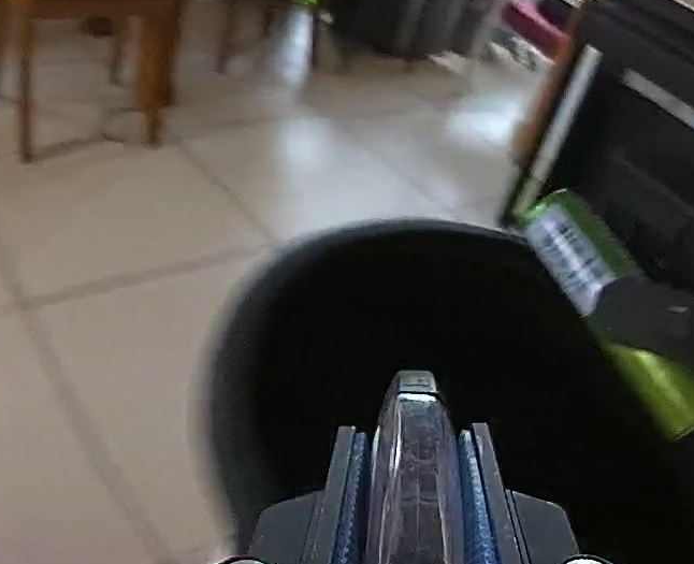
the surface at (437, 359) observed depth (feet) = 1.2
distance camera to the surface at (223, 298) (feet) = 4.5
can see the black bin = yes
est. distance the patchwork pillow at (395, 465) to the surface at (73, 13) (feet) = not in view
